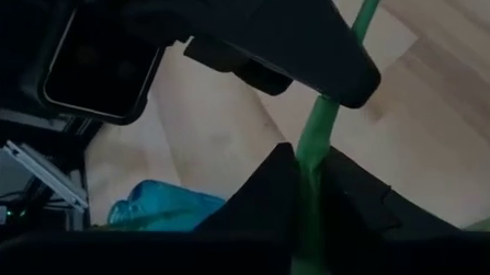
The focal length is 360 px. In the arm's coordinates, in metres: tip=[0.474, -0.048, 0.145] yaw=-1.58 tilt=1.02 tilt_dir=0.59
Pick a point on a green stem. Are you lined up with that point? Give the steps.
Green stem: pixel (321, 126)
Going straight down, the gripper lands at: (462, 205)
Error right in the image ≈ 0.016 m, after correcting for the viewing angle (in raw pixels, the point is left of the landing spot)
Error up in the image ≈ 0.003 m
Image right, in the arm's axes = (cos(yaw), sin(yaw)) = (cos(-1.58), sin(-1.58)) = (-0.009, -1.000)
Image up, in the arm's axes = (-sin(yaw), cos(yaw)) = (1.000, -0.009)
Move = error right * image right + error up * image up = 0.016 * (-0.009, -1.000) + 0.003 * (1.000, -0.009) = (0.003, -0.016) m
Target = tip + move = (0.474, -0.048) + (0.003, -0.016) = (0.477, -0.064) m
Distance to move = sqrt(0.003^2 + (-0.016)^2) = 0.016 m
Lined up (within 0.02 m)? 0.016 < 0.02, so yes
